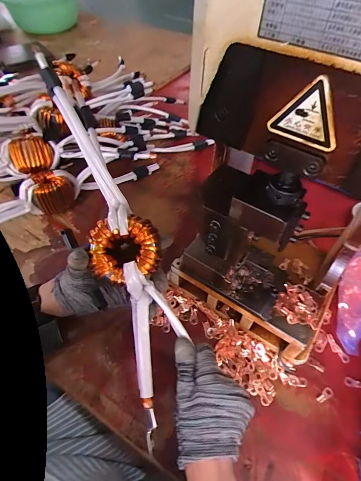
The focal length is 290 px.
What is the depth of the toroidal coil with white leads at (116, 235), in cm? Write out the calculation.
Edge pixels: (39, 51), (155, 429)
Actual size ≈ 43.7 cm
Apparent size = √((155 − 39)² + (429 − 51)²) = 395 px
Distance from the camera = focal length × actual size ÷ apparent size = 290 × 43.7 ÷ 395 = 32.1 cm
